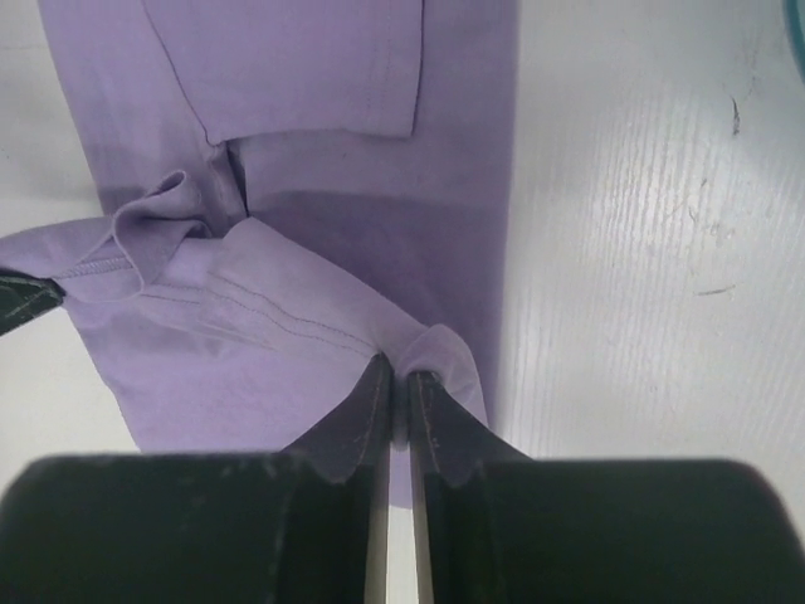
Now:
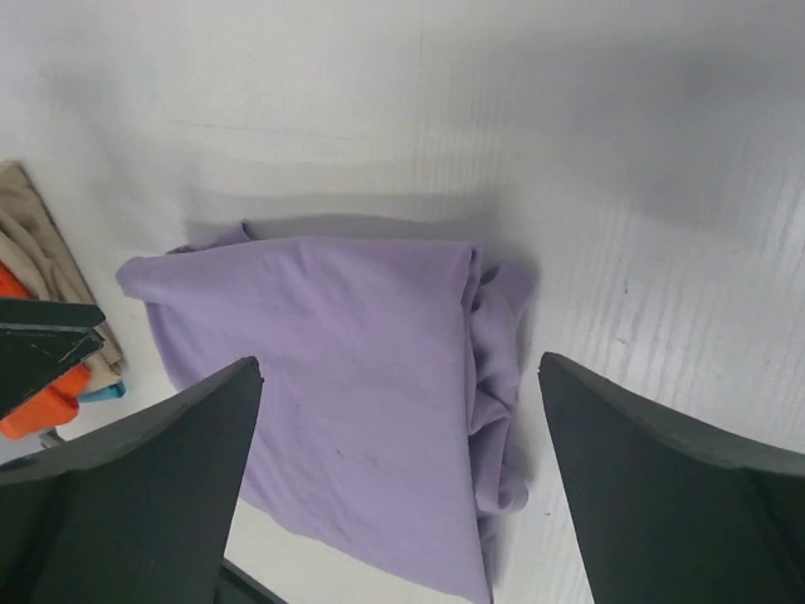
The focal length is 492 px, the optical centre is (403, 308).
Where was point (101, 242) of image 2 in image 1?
out of view
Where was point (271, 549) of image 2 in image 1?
hidden
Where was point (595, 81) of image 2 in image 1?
out of view
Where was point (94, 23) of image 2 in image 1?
out of view
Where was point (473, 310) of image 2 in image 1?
moved
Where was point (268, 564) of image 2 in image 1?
hidden
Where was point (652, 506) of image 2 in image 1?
on the gripper
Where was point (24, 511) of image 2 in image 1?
on the gripper
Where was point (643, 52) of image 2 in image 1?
out of view
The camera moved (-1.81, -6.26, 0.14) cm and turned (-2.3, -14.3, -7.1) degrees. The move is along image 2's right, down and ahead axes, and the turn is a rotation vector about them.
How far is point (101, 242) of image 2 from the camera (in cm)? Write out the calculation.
Match in image 1: out of view, so can't triangulate
Estimated depth ≈ 42.3 cm
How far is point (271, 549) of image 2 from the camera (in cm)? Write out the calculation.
Match in image 1: hidden, so can't triangulate
Estimated depth ≈ 45.3 cm
